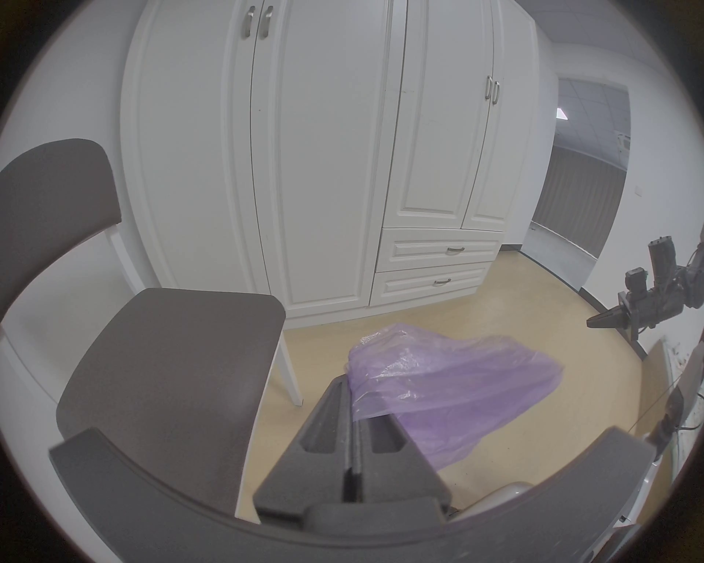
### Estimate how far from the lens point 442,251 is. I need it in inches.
31.0

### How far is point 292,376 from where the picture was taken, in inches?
17.1

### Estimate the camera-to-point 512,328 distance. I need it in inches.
34.5

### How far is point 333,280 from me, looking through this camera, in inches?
28.0

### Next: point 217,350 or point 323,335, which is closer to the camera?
point 217,350

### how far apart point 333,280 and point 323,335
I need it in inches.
10.1

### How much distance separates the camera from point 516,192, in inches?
28.8

